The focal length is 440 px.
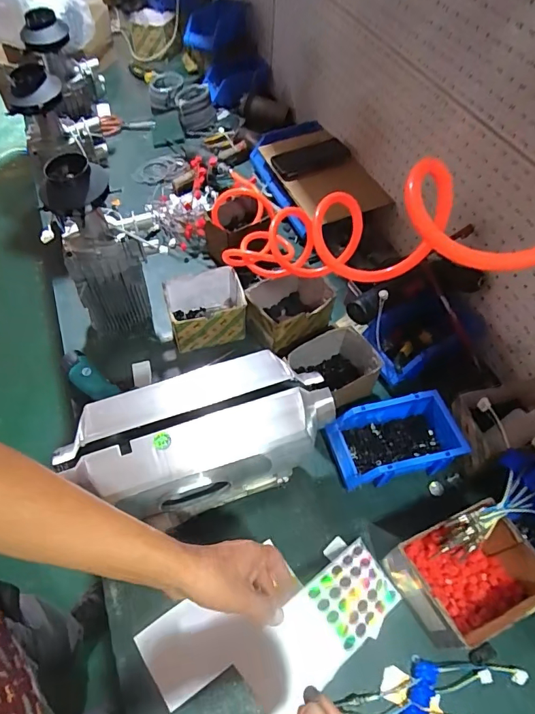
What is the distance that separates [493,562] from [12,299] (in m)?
1.96

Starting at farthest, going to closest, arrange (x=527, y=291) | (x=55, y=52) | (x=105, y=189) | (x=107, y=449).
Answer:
(x=55, y=52), (x=527, y=291), (x=105, y=189), (x=107, y=449)

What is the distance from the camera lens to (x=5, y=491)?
1.069 ft

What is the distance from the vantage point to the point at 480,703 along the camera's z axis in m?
0.56

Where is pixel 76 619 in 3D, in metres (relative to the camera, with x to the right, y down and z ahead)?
(-0.518, 0.715, 1.058)

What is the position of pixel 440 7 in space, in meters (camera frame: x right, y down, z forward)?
(0.274, -0.569, 0.857)

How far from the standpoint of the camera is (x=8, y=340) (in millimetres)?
1697

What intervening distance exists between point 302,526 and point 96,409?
1.206 feet

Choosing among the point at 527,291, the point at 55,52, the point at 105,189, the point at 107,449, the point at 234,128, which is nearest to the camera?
the point at 107,449

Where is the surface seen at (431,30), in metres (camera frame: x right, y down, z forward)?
(0.269, -0.550, 0.879)

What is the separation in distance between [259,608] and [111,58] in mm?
1735

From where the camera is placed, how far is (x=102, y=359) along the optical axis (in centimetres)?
83.8

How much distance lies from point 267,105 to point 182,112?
0.830 ft

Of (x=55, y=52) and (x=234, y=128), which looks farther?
(x=234, y=128)

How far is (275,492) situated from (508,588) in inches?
13.64

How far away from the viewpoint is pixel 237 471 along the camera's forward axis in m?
0.57

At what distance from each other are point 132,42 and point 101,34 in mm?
278

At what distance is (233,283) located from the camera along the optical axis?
896 millimetres

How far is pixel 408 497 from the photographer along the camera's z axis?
0.72m

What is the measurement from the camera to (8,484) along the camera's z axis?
0.33 m

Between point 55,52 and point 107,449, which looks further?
point 55,52

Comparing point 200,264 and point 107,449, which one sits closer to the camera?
point 107,449

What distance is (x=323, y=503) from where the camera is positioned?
71.5cm
